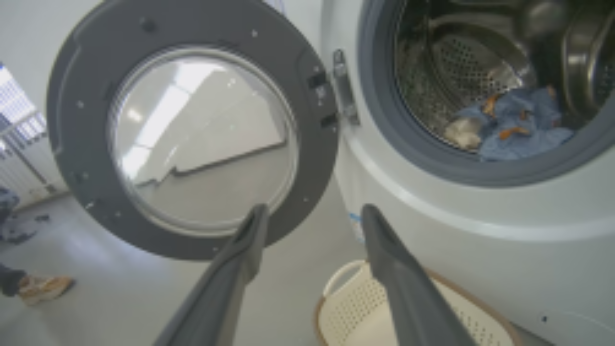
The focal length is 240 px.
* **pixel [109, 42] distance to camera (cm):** 28
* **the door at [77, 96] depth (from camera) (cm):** 29
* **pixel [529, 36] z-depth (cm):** 41
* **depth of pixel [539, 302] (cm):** 31
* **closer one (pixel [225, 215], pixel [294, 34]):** pixel [294, 34]
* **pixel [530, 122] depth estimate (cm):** 31
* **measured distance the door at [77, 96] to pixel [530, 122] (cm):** 61
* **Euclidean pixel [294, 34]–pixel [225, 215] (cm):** 31
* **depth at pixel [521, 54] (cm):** 43
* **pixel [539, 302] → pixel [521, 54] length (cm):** 44
